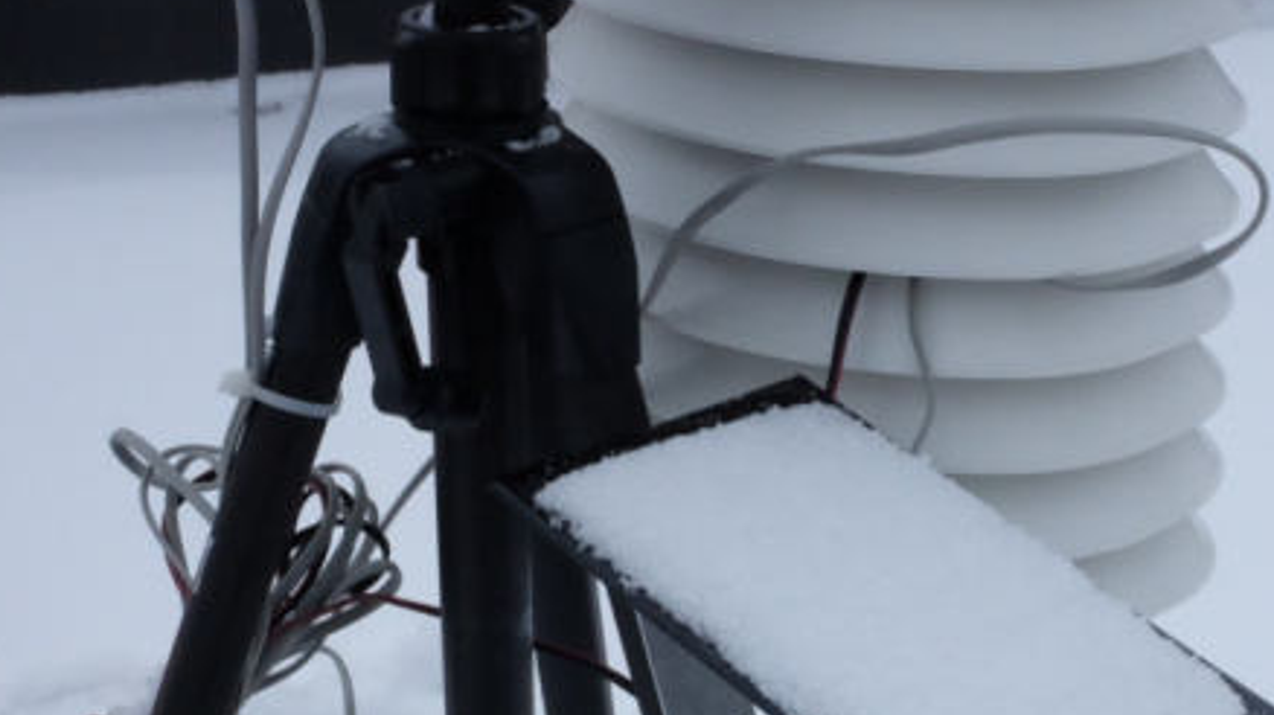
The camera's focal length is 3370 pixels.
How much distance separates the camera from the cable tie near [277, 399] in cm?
71 cm
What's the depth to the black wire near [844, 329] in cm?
71 cm
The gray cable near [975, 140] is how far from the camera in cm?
69 cm
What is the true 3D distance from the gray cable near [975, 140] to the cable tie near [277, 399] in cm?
15 cm
